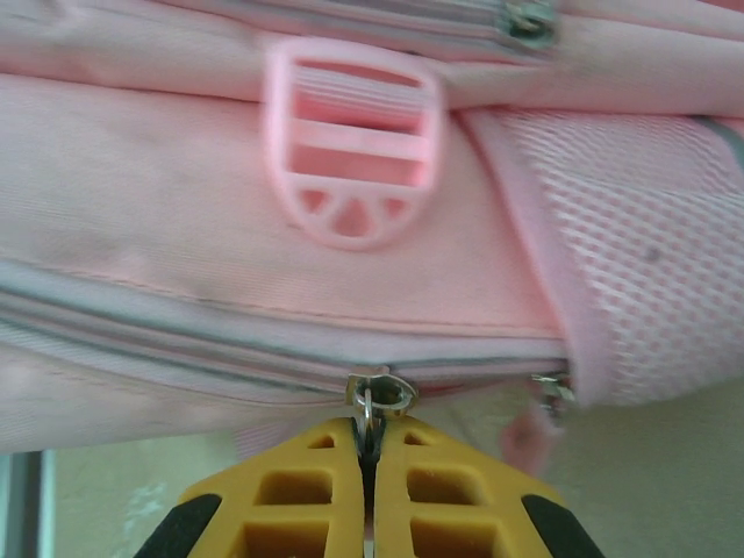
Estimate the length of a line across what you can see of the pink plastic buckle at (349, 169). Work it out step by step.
True size: about 3.9 cm
Edge pixels: (342, 248), (361, 44)
Size in pixels = sqrt((361 - 342)^2 + (248 - 44)^2) = 205 px
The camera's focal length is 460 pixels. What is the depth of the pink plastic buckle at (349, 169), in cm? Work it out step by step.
Depth = focal length * true size / size in pixels = 460 * 3.9 / 205 = 8.8 cm
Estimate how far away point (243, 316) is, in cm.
8.4
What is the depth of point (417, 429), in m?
0.085
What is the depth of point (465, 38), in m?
0.087
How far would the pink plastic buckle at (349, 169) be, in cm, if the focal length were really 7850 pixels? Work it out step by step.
Depth = focal length * true size / size in pixels = 7850 * 3.9 / 205 = 149.3 cm
